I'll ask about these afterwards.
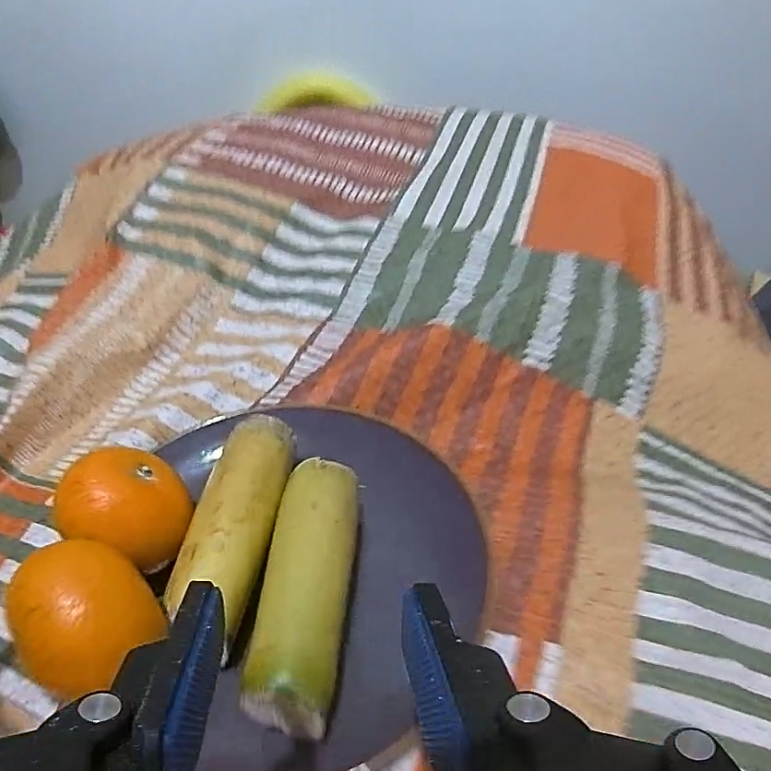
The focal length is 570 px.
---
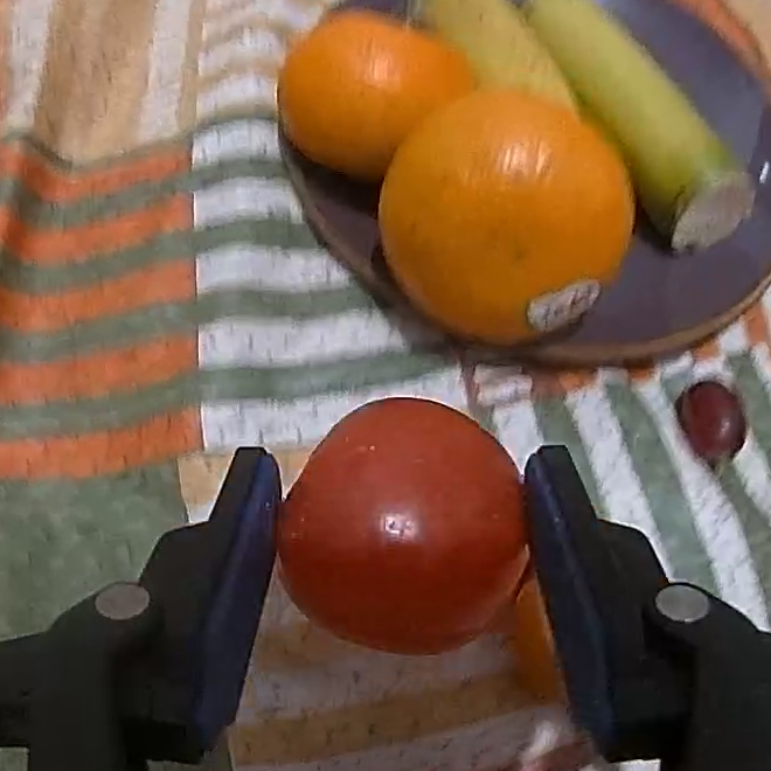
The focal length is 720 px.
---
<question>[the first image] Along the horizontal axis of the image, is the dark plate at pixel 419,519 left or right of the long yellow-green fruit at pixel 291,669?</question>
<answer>right</answer>
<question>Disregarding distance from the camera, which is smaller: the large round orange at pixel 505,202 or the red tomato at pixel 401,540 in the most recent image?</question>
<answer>red tomato</answer>
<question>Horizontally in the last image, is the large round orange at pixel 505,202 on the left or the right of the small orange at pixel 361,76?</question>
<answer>right</answer>
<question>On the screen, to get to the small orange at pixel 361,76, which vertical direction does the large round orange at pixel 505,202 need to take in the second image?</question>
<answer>up</answer>
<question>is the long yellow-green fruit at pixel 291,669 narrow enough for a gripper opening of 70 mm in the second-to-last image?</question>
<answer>Yes.</answer>
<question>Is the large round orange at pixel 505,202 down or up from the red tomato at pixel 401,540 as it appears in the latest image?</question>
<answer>up</answer>
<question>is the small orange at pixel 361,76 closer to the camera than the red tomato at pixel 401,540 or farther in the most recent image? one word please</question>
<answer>farther</answer>
